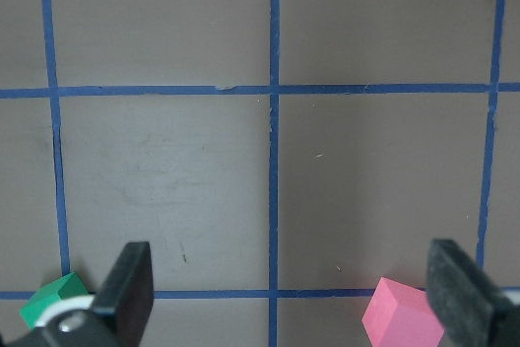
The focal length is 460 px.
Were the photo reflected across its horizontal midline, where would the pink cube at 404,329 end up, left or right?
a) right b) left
a

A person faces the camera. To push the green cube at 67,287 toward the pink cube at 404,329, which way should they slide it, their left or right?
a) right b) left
b

